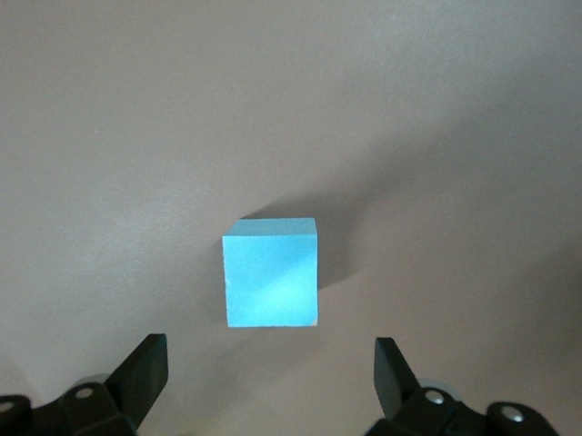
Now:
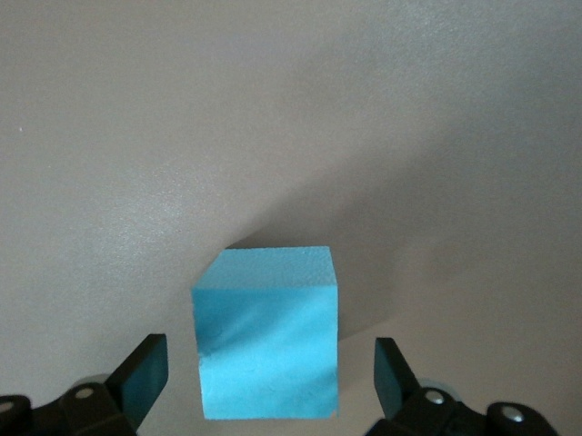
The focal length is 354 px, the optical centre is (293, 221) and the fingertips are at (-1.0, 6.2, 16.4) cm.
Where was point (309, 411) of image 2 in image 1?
[298, 322]
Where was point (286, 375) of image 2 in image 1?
[283, 296]
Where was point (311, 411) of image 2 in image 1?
[299, 321]
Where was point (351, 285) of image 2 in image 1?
[330, 246]
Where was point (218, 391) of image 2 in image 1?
[238, 307]
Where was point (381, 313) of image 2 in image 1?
[353, 268]
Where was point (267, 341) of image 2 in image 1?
[271, 272]
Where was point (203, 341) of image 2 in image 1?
[229, 271]
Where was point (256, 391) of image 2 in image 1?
[263, 308]
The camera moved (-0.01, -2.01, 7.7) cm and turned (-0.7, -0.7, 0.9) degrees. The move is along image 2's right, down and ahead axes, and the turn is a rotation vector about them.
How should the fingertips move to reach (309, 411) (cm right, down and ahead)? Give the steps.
Match in image 1: (298, 322)
Lens distortion: small
Without the rotation = (298, 322) rotated by (0.7, 0.7, -0.9) degrees = (304, 317)
Shift in y = 317 - 411 = -94 px
Pixels from centre = 317 - 221 = 96 px
Depth = (focal length * move down - pixels from centre * move ahead) / shift = (354 * (-2.01) - 96 * 7.7) / (-94) = (-711.54 - 739.2) / (-94) = -1450.74 / (-94) = 15.4 cm
Right of the camera = (x - centre x) * depth / focal length = (309 - 293) * 15.4 / 354 = 0.7 cm
Down from the camera = (y - centre y) * depth / focal length = (411 - 221) * 15.4 / 354 = 8.3 cm
From the fingertips = (right, down, depth) - fingertips = (0.7, 8.3, 15.4) - (-1.0, 6.2, 16.4) = (1.7, 2.1, -1.0) cm
Would the fingertips close on that exact spot? no
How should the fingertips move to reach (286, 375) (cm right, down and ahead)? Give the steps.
Match in image 1: (283, 296)
Lens distortion: small
Without the rotation = (283, 296) rotated by (0.7, 0.7, -0.9) degrees = (288, 292)
Shift in y = 292 - 375 = -83 px
Pixels from centre = 292 - 221 = 71 px
Depth = (focal length * move down - pixels from centre * move ahead) / shift = (354 * (-2.01) - 71 * 7.7) / (-83) = (-711.54 - 546.7) / (-83) = -1258.24 / (-83) = 15.2 cm
Right of the camera = (x - centre x) * depth / focal length = (286 - 293) * 15.2 / 354 = -0.3 cm
Down from the camera = (y - centre y) * depth / focal length = (375 - 221) * 15.2 / 354 = 6.6 cm
From the fingertips = (right, down, depth) - fingertips = (-0.3, 6.6, 15.2) - (-1.0, 6.2, 16.4) = (0.7, 0.4, -1.2) cm
Would the fingertips close on that exact spot? yes
